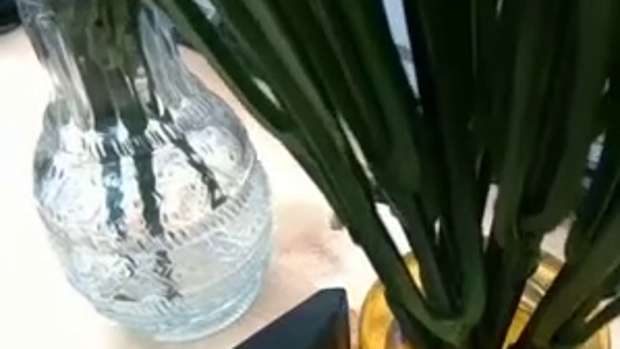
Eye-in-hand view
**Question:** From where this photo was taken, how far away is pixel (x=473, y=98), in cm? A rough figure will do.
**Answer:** About 7 cm

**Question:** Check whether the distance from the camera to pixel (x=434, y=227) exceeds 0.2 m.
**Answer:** No

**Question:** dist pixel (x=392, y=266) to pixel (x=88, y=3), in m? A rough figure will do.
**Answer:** About 0.13 m

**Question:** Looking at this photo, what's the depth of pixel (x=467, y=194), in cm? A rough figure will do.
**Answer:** About 8 cm

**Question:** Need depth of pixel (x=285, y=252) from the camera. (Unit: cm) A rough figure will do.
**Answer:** About 29 cm

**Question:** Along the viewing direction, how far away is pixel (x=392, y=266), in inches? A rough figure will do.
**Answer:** About 3 in

